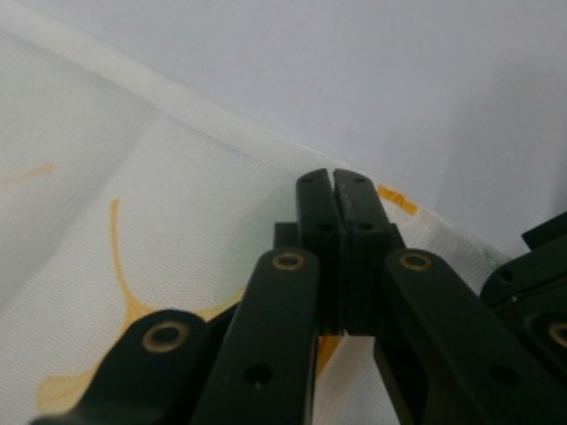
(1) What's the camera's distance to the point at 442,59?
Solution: 145 mm
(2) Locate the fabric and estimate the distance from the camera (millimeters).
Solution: 107,220, 112 mm
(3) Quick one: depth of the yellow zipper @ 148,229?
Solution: yellow zipper not found
